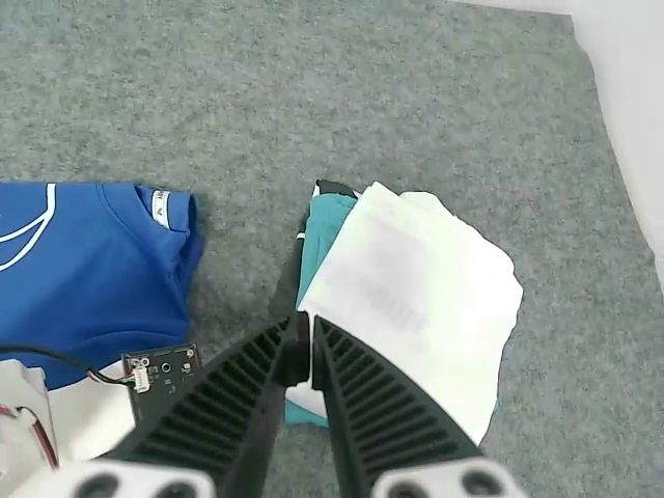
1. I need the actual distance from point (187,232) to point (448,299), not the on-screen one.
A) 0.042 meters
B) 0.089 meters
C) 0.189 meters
C)
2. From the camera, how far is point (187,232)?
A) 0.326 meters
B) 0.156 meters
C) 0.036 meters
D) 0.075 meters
A)
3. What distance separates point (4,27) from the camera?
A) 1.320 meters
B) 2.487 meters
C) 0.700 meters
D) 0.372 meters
D)
